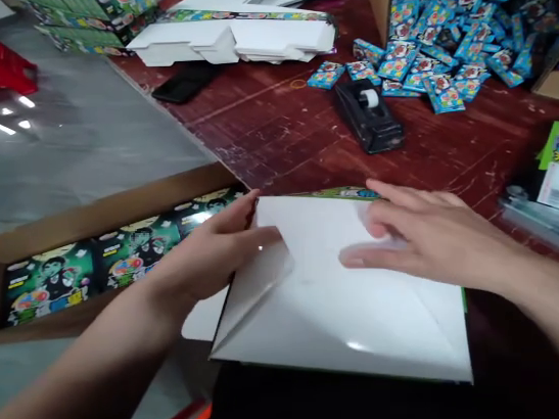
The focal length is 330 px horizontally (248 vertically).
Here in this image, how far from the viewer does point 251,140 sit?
52.9cm

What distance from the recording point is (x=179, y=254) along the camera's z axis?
278 millimetres

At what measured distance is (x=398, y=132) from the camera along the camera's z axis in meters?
0.440

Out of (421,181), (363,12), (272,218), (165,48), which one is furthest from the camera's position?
(363,12)

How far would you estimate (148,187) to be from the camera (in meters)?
0.754

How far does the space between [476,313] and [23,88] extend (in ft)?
7.639

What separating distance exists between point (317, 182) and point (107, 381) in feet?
1.113

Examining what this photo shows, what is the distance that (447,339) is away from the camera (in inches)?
11.51

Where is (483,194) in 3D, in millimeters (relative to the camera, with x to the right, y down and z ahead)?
(279, -28, 431)

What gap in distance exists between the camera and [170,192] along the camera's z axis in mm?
792

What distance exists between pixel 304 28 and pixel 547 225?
55.9 centimetres

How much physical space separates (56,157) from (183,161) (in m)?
0.638

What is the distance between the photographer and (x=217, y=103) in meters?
0.583

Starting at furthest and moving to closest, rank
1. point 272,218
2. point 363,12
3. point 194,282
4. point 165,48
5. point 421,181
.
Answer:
point 363,12
point 165,48
point 421,181
point 272,218
point 194,282

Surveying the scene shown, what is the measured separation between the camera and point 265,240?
309mm

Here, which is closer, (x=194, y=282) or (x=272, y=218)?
(x=194, y=282)

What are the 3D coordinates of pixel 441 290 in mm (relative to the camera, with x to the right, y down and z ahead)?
(147, 94, 309)

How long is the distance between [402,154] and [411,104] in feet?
0.450

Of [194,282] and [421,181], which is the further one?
[421,181]

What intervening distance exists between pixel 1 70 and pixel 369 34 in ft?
6.443

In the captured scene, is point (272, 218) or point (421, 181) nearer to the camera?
point (272, 218)

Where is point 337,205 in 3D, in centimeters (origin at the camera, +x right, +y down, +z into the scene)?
(6.1, -0.6, 34.4)

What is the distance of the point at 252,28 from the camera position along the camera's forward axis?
0.543 meters
